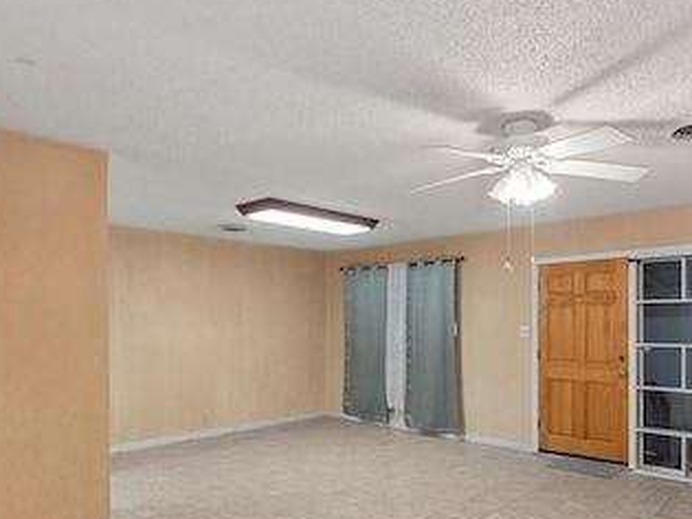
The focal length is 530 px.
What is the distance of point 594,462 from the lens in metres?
4.75

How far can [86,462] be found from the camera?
10.4 ft

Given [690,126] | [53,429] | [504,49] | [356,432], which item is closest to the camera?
[504,49]

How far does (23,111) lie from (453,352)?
4.70 metres

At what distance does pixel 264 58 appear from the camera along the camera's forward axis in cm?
213

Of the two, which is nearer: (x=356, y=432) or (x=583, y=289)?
(x=583, y=289)

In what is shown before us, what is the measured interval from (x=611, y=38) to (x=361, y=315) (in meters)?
5.58

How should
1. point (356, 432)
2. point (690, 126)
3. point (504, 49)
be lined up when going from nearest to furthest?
point (504, 49) → point (690, 126) → point (356, 432)

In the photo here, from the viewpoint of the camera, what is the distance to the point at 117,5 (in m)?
1.84

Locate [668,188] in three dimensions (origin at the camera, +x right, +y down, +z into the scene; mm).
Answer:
(2482, -525, 3908)

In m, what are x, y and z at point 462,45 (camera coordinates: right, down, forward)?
(0.43, -0.75, 1.96)

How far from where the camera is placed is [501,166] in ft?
9.12

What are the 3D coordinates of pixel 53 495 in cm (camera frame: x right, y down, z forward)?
(-163, 135, 302)

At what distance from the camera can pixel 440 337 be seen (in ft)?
20.4

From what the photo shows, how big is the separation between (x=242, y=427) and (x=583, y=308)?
14.3 ft

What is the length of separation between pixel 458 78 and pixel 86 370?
2635mm

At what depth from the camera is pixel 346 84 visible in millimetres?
2321

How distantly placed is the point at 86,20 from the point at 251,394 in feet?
18.3

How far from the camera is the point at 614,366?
476cm

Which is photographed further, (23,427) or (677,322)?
(677,322)

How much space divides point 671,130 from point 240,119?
2.20 m

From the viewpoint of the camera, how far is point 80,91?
253 cm

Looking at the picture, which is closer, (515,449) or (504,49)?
(504,49)
